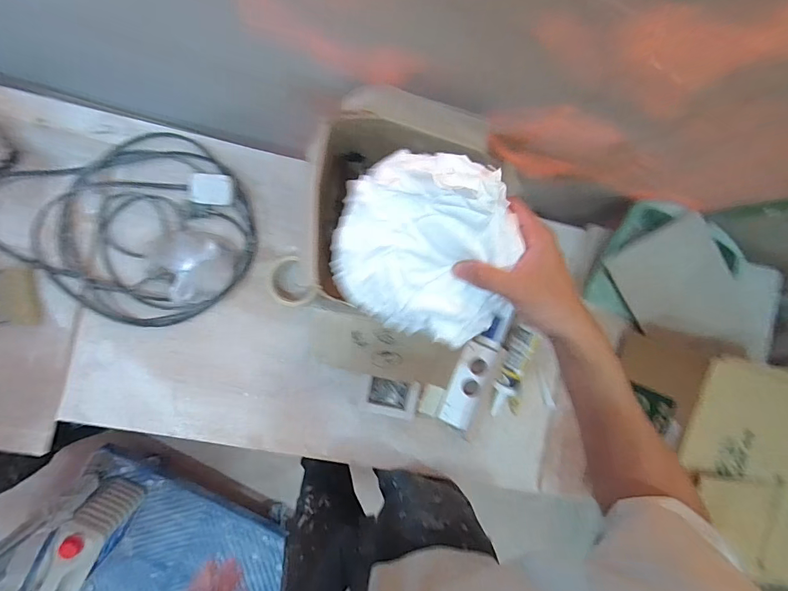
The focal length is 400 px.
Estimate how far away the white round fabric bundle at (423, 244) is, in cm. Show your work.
Opposite edges: (451, 153), (451, 347)
Physical size: about 18.1 cm
Size in pixels = 347 - 153 = 194 px
Distance = focal length * physical size / size in pixels = 400 * 18.1 / 194 = 37.3 cm
